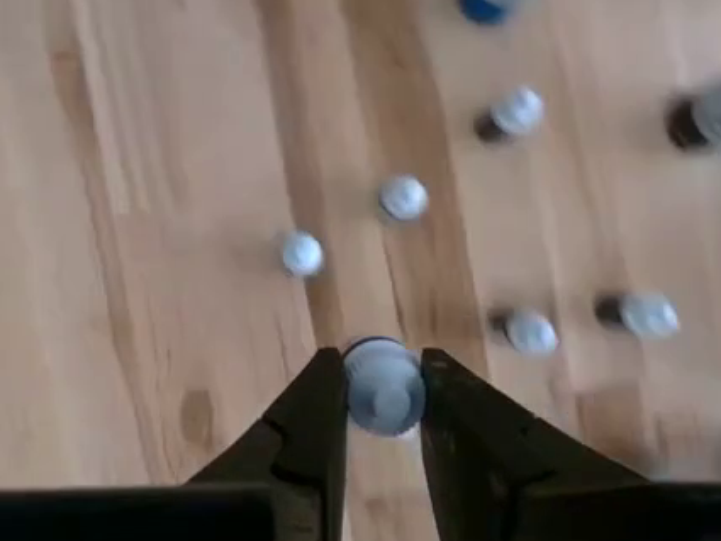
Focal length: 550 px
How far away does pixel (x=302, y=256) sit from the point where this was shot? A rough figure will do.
around 25 centimeters
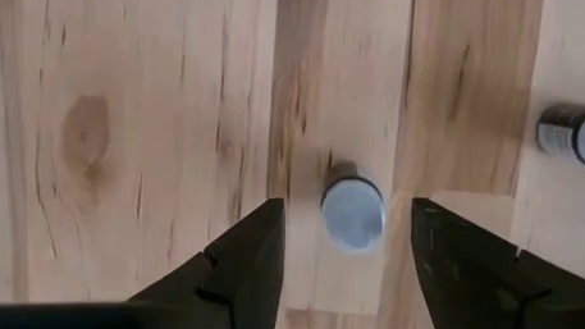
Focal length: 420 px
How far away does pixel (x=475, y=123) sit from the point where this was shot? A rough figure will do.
around 14 centimeters
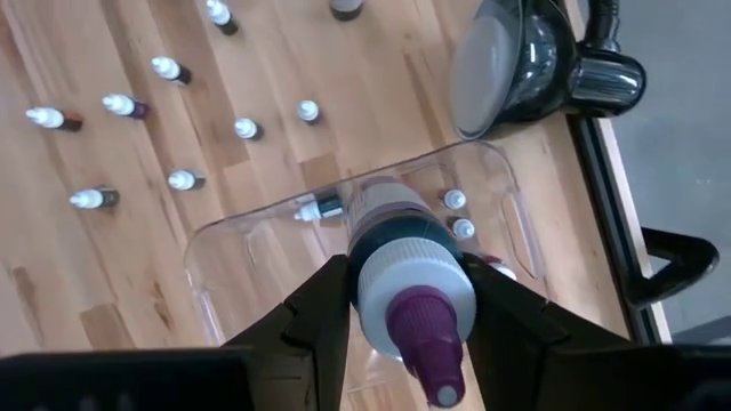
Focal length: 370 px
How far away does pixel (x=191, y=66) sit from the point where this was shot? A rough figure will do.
around 37 centimeters
